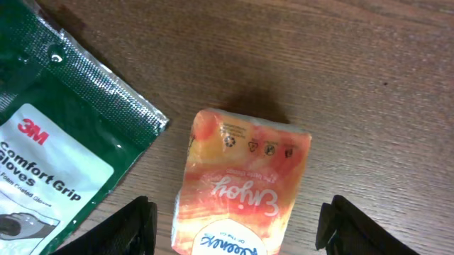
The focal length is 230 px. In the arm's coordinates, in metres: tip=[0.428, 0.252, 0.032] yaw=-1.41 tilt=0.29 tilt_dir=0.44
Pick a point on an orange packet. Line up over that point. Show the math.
Orange packet: pixel (248, 151)
Where the gripper would land: (225, 204)
Gap right in the picture ≈ 0.009 m
Gap up in the picture ≈ 0.024 m
Picture right, in the arm's axes = (cos(yaw), sin(yaw)) = (cos(-1.41), sin(-1.41)) = (0.160, -0.987)
Picture up, in the arm's axes = (-sin(yaw), cos(yaw)) = (0.987, 0.160)
Move = gap right × picture right + gap up × picture up = 0.009 × (0.160, -0.987) + 0.024 × (0.987, 0.160) = (0.025, -0.005) m
Target = tip + move = (0.428, 0.252) + (0.025, -0.005) = (0.453, 0.247) m
Length of the move = √(0.025² + (-0.005)²) = 0.025 m
Lined up already (within 0.02 m)? 0.025 ≥ 0.02, so no
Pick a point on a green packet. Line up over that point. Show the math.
Green packet: pixel (81, 125)
Where the gripper would land: (225, 204)
Gap right in the picture ≈ -0.083 m
Gap up in the picture ≈ 0.030 m
Picture right, in the arm's axes = (cos(yaw), sin(yaw)) = (cos(-1.41), sin(-1.41)) = (0.160, -0.987)
Picture up, in the arm's axes = (-sin(yaw), cos(yaw)) = (0.987, 0.160)
Move = gap right × picture right + gap up × picture up = -0.083 × (0.160, -0.987) + 0.030 × (0.987, 0.160) = (0.016, 0.087) m
Target = tip + move = (0.428, 0.252) + (0.016, 0.087) = (0.444, 0.339) m
Length of the move = √(0.016² + 0.087²) = 0.088 m
Lined up already (within 0.02 m)? 0.088 ≥ 0.02, so no
